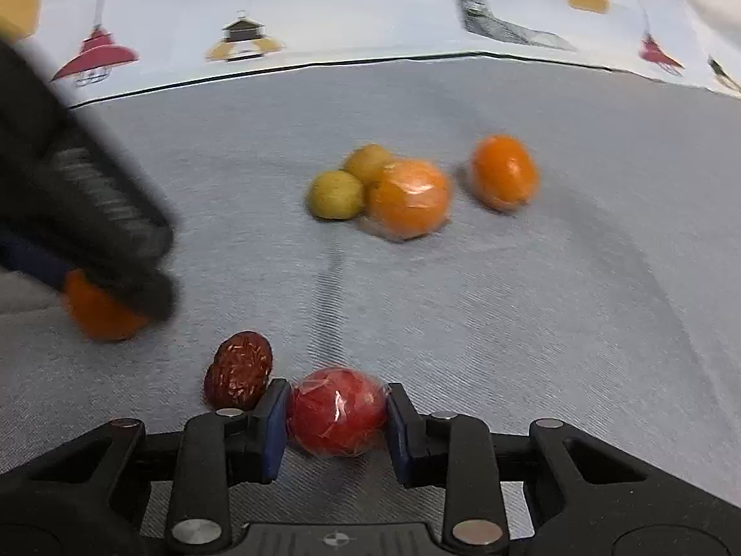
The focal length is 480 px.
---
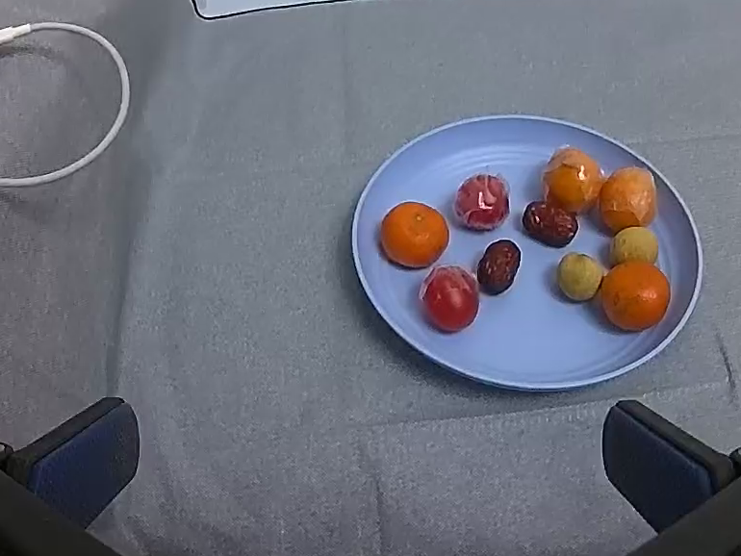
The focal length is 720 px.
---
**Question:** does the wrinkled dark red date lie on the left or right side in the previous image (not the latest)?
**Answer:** left

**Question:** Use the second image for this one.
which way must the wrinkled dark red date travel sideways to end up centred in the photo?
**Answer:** left

